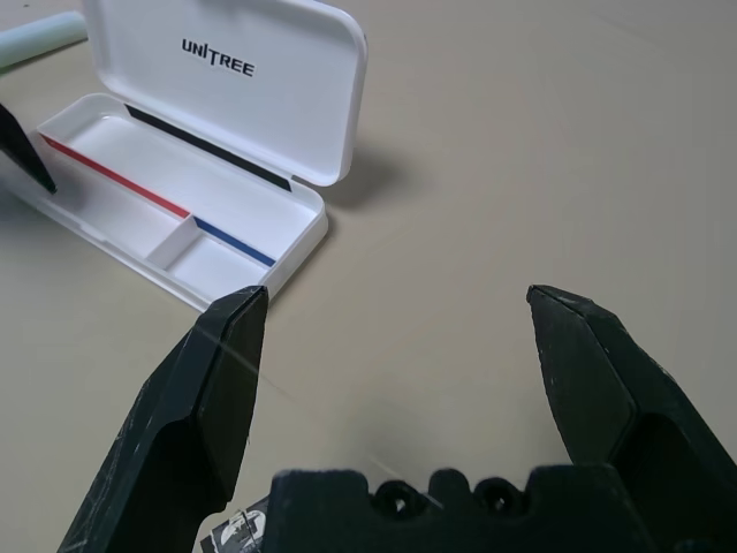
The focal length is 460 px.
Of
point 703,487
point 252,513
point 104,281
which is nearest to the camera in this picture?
point 703,487

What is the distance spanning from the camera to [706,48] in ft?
1.144

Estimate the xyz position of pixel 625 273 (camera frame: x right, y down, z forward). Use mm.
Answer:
(138, -1, 235)

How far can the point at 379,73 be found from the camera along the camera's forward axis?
13.16 inches

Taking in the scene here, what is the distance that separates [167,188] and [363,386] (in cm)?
16.7

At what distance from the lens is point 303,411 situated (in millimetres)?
199

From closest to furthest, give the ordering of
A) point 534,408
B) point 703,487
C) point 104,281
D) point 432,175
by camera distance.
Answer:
point 703,487 → point 534,408 → point 104,281 → point 432,175

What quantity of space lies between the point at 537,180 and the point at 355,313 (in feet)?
0.464

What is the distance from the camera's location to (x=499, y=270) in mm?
238

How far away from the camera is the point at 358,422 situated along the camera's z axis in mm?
196

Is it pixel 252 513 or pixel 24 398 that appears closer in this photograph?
pixel 252 513

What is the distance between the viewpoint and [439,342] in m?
0.216

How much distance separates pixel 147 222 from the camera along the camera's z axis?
253 millimetres

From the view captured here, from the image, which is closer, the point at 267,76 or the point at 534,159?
the point at 267,76

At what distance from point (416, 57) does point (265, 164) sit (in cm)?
16.2

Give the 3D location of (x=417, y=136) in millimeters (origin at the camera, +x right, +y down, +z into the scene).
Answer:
(36, -91, 295)

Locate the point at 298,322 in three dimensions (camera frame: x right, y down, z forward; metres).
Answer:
(-0.031, 0.023, 0.224)

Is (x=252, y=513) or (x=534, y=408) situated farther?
(x=534, y=408)

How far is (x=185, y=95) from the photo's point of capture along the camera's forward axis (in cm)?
27.7

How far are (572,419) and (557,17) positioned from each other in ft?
1.290

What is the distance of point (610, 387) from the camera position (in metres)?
0.082

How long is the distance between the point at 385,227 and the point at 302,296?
0.203 ft
